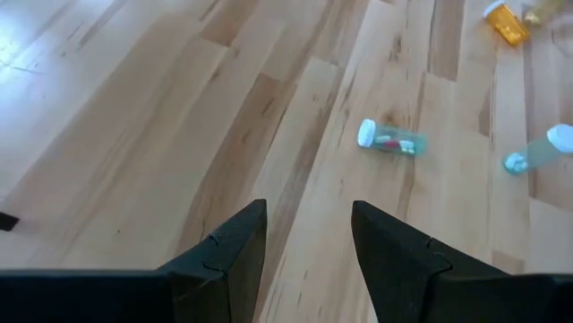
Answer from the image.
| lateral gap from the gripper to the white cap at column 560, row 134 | right by 21.6 cm |
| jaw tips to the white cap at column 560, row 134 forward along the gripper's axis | 13.8 cm |
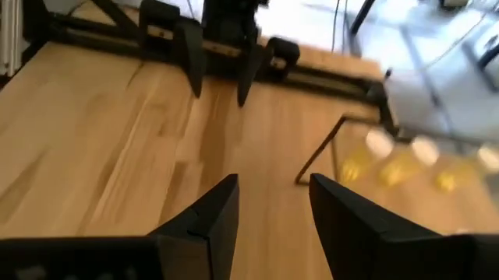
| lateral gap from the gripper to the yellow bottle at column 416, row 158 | right by 14.7 cm |
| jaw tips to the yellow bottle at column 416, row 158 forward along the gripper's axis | 12.7 cm |
